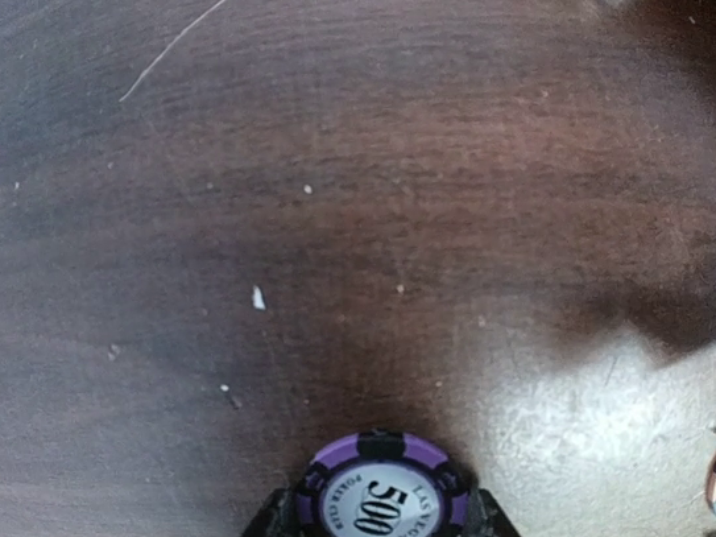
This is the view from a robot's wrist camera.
- Give me the range from the camera to the point at column 53, row 186.
- roughly 3.5 inches
- What's the distance to the point at column 364, row 450 from the camera position?
- roughly 3.4 inches
- Say how far the point at column 706, row 12 is from the point at column 613, row 317.
- roughly 3.2 inches
- Distance of the point at column 613, row 317 from the lens?
- roughly 3.3 inches
- Tell me the distance from the camera to the point at column 706, row 12.
- roughly 2.9 inches
- Does the point at column 255, row 527 fall at a range of less than 2 inches from the camera?
- no
